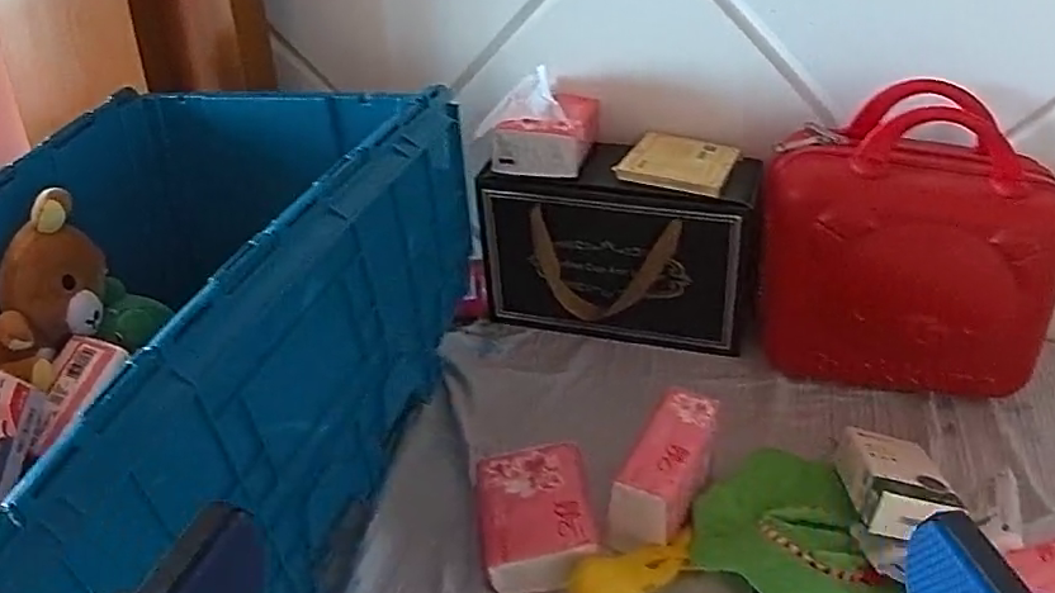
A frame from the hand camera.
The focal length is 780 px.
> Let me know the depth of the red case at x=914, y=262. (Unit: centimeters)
I'd say 64.2 cm.
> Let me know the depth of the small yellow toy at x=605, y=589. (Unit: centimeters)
I'd say 53.7 cm.
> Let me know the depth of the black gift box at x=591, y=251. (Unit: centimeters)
I'd say 78.1 cm.
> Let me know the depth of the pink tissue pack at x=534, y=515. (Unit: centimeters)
I'd say 58.8 cm.
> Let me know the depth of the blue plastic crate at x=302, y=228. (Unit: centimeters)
I'd say 47.2 cm.
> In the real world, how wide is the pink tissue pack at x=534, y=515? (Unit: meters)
About 0.088 m, judging by the image.
